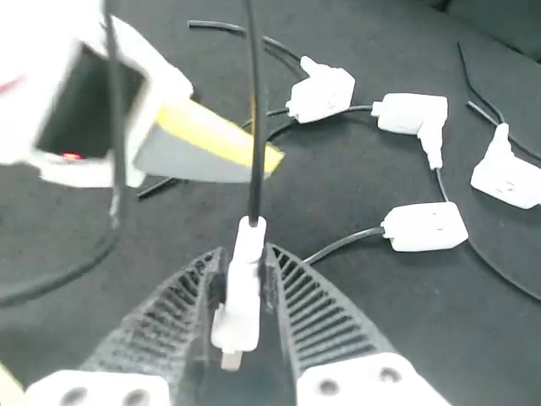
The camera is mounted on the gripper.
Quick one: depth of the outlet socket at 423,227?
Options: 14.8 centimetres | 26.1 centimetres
26.1 centimetres
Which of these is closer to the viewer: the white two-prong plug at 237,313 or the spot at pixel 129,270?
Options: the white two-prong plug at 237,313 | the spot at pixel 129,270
the white two-prong plug at 237,313
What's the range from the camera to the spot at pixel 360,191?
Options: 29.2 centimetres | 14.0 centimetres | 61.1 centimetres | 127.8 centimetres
29.2 centimetres
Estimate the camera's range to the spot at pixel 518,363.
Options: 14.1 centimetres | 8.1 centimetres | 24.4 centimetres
24.4 centimetres
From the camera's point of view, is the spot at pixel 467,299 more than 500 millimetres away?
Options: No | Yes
No
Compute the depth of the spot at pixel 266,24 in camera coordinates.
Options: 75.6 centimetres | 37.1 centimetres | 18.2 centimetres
37.1 centimetres
